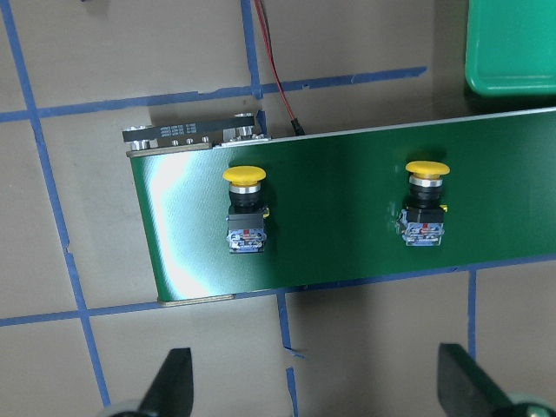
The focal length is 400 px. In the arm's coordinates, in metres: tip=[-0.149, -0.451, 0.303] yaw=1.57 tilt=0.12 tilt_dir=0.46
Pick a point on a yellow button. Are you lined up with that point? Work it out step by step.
Yellow button: at (246, 175)
Spot straight below the gripper: (281, 215)
Error right in the image ≈ -0.032 m
Error up in the image ≈ 0.042 m
Image right, in the arm's axes = (cos(yaw), sin(yaw)) = (cos(1.57), sin(1.57)) = (0.001, 1.000)
Image up, in the arm's axes = (-sin(yaw), cos(yaw)) = (-1.000, 0.001)
Move = error right · image right + error up · image up = -0.032 · (0.001, 1.000) + 0.042 · (-1.000, 0.001) = (-0.042, -0.032) m
Goal = tip + move = (-0.149, -0.451) + (-0.042, -0.032) = (-0.191, -0.483) m
Distance to move = √((-0.042)² + (-0.032)²) = 0.053 m
Lined up (within 0.02 m)? 0.053 ≥ 0.02, so no
